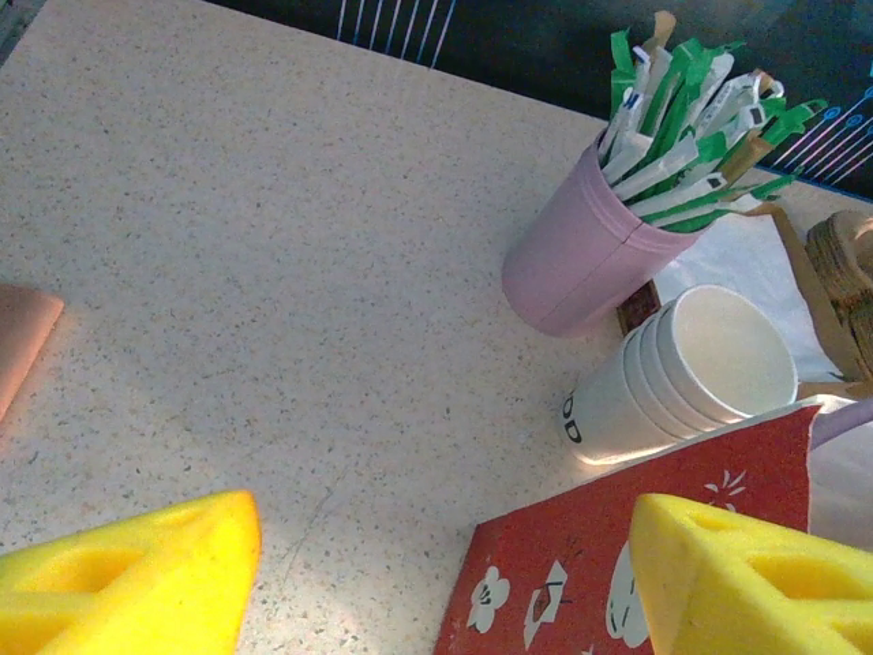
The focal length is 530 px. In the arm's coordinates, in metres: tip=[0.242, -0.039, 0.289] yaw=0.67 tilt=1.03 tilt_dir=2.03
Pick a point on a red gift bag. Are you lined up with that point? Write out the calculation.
Red gift bag: pixel (543, 586)
Spot straight below the gripper: (297, 596)
Gap right in the image ≈ 0.099 m
Gap up in the image ≈ 0.001 m
Image right, in the arm's axes = (cos(yaw), sin(yaw)) = (cos(0.67), sin(0.67)) = (0.784, 0.621)
Image up, in the arm's axes = (-sin(yaw), cos(yaw)) = (-0.621, 0.784)
Move = gap right · image right + gap up · image up = 0.099 · (0.784, 0.621) + 0.001 · (-0.621, 0.784) = (0.077, 0.062) m
New position = tip + move = (0.242, -0.039) + (0.077, 0.062) = (0.319, 0.023) m
Length of the move = √(0.077² + 0.062²) = 0.099 m
Lined up (within 0.02 m)? 0.099 ≥ 0.02, so no
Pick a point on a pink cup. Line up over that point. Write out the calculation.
Pink cup: pixel (587, 253)
Spot straight below the gripper: (297, 596)
Gap right in the image ≈ 0.167 m
Gap up in the image ≈ 0.224 m
Image right, in the arm's axes = (cos(yaw), sin(yaw)) = (cos(0.67), sin(0.67)) = (0.784, 0.621)
Image up, in the arm's axes = (-sin(yaw), cos(yaw)) = (-0.621, 0.784)
Move = gap right · image right + gap up · image up = 0.167 · (0.784, 0.621) + 0.224 · (-0.621, 0.784) = (-0.008, 0.279) m
New position = tip + move = (0.242, -0.039) + (-0.008, 0.279) = (0.234, 0.240) m
Length of the move = √((-0.008)² + 0.279²) = 0.279 m
Already lined up (within 0.02 m)? 0.279 ≥ 0.02, so no
